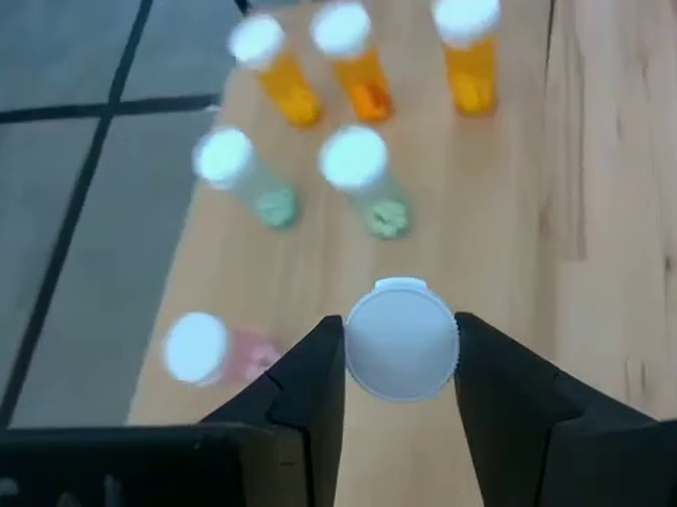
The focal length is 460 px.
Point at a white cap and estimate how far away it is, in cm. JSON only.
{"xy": [402, 351], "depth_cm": 9.9}
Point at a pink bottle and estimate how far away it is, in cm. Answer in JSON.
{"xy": [215, 354], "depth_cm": 16.7}
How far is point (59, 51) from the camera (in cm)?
210.8
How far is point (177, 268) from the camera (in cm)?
26.1
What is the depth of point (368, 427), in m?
0.201
